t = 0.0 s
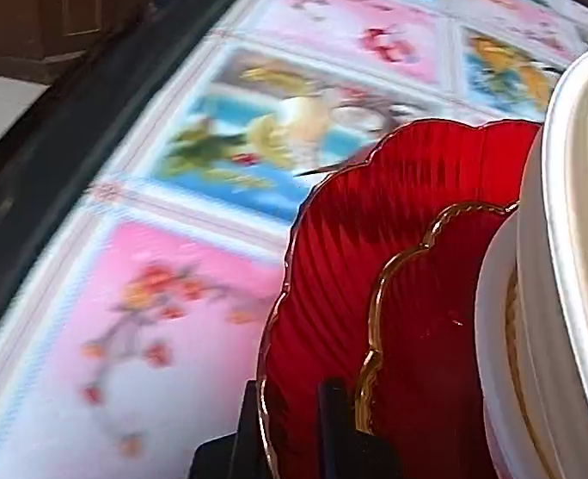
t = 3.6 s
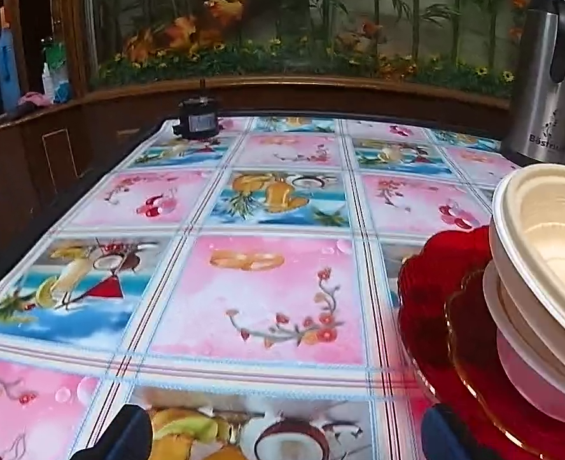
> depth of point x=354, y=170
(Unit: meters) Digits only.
0.452
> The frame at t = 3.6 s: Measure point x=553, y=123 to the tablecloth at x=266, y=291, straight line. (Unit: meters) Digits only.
0.522
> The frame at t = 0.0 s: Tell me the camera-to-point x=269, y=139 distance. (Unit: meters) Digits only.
0.242
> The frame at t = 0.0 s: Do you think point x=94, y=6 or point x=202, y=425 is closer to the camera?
point x=202, y=425
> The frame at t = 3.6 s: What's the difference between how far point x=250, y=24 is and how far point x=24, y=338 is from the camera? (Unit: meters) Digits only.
1.020
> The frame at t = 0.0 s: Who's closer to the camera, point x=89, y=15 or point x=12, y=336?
point x=12, y=336
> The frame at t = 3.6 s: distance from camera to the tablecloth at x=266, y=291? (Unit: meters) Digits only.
0.255
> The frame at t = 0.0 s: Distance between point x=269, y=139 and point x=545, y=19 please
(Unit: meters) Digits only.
0.409
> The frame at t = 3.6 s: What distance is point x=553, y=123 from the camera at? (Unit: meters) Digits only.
0.480
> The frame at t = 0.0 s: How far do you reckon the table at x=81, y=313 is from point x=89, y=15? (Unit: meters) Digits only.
1.455
